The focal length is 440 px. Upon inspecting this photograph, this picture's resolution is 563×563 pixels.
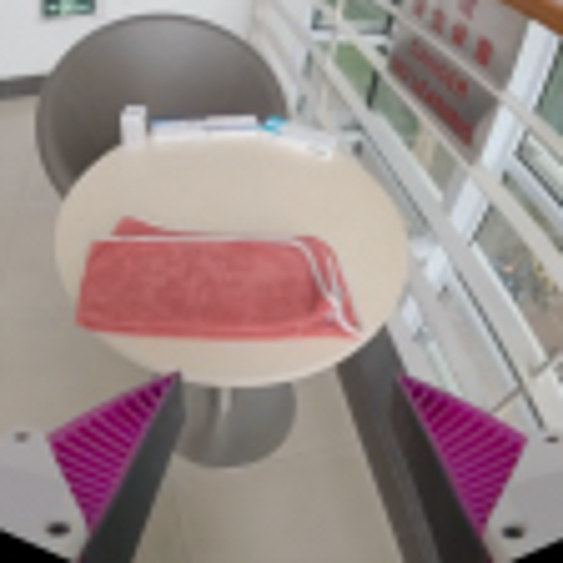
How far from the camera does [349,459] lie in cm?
123.4

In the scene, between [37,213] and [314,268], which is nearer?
[314,268]

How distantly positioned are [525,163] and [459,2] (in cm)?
134.3

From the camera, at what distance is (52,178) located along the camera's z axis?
3.528 feet

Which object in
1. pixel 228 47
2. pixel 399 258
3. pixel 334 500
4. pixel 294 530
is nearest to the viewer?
pixel 399 258

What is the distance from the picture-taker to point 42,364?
4.135 feet

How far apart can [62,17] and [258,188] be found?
85.41 inches

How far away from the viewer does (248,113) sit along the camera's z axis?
135.3 cm

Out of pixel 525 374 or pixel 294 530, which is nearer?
pixel 525 374

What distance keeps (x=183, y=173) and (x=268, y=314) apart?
0.35 m

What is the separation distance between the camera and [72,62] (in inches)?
44.49

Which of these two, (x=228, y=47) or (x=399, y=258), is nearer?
(x=399, y=258)

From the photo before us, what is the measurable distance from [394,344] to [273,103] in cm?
86.1

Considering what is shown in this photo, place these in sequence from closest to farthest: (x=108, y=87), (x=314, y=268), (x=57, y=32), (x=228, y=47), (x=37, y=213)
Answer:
(x=314, y=268)
(x=108, y=87)
(x=228, y=47)
(x=37, y=213)
(x=57, y=32)

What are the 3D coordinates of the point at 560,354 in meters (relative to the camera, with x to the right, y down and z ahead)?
(0.444, 0.135, 0.600)

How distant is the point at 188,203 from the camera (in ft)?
2.38

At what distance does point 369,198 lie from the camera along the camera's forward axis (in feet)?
2.60

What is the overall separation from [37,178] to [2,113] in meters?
0.81

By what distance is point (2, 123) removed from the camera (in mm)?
2060

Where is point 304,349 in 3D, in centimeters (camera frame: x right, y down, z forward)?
(2.9, 9.1, 58.0)

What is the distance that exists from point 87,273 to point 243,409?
2.714 feet

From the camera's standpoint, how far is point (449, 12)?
69.6cm

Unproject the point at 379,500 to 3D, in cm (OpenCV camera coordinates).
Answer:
(27.8, 65.5, 115.9)
